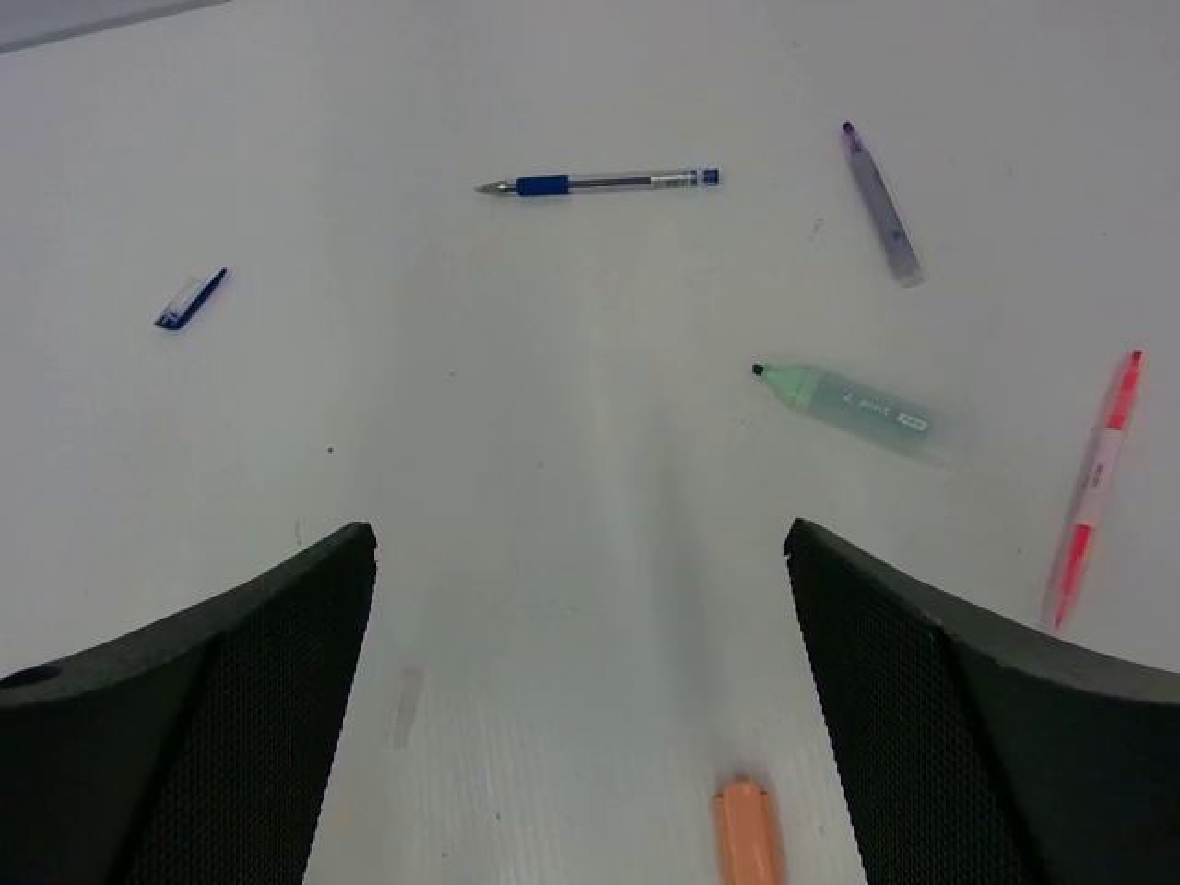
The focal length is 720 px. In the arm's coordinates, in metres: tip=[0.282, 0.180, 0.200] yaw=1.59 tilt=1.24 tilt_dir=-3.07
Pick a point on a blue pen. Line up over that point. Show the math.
Blue pen: at (539, 185)
Spot straight below the gripper: (643, 639)
Gap right in the image ≈ -0.049 m
Gap up in the image ≈ 0.250 m
Image right, in the arm's axes = (cos(yaw), sin(yaw)) = (cos(1.59), sin(1.59)) = (-0.019, 1.000)
Image up, in the arm's axes = (-sin(yaw), cos(yaw)) = (-1.000, -0.019)
Move = gap right × image right + gap up × image up = -0.049 × (-0.019, 1.000) + 0.250 × (-1.000, -0.019) = (-0.249, -0.054) m
New position = tip + move = (0.282, 0.180) + (-0.249, -0.054) = (0.033, 0.126) m
Length of the move = √((-0.249)² + (-0.054)²) = 0.255 m
Lined up to begin with (within 0.02 m)? 0.255 ≥ 0.02, so no
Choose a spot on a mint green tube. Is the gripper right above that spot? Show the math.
Mint green tube: at (837, 401)
Spot straight below the gripper: (643, 639)
Gap right in the image ≈ 0.095 m
Gap up in the image ≈ 0.105 m
Image right, in the arm's axes = (cos(yaw), sin(yaw)) = (cos(1.59), sin(1.59)) = (-0.019, 1.000)
Image up, in the arm's axes = (-sin(yaw), cos(yaw)) = (-1.000, -0.019)
Move = gap right × image right + gap up × image up = 0.095 × (-0.019, 1.000) + 0.105 × (-1.000, -0.019) = (-0.107, 0.093) m
New position = tip + move = (0.282, 0.180) + (-0.107, 0.093) = (0.175, 0.273) m
Length of the move = √((-0.107)² + 0.093²) = 0.142 m
Lined up (within 0.02 m)? 0.142 ≥ 0.02, so no
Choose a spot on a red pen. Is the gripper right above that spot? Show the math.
Red pen: at (1103, 450)
Spot straight below the gripper: (643, 639)
Gap right in the image ≈ 0.212 m
Gap up in the image ≈ 0.078 m
Image right, in the arm's axes = (cos(yaw), sin(yaw)) = (cos(1.59), sin(1.59)) = (-0.019, 1.000)
Image up, in the arm's axes = (-sin(yaw), cos(yaw)) = (-1.000, -0.019)
Move = gap right × image right + gap up × image up = 0.212 × (-0.019, 1.000) + 0.078 × (-1.000, -0.019) = (-0.082, 0.211) m
New position = tip + move = (0.282, 0.180) + (-0.082, 0.211) = (0.200, 0.391) m
Length of the move = √((-0.082)² + 0.211²) = 0.226 m
Lined up (within 0.02 m)? 0.226 ≥ 0.02, so no
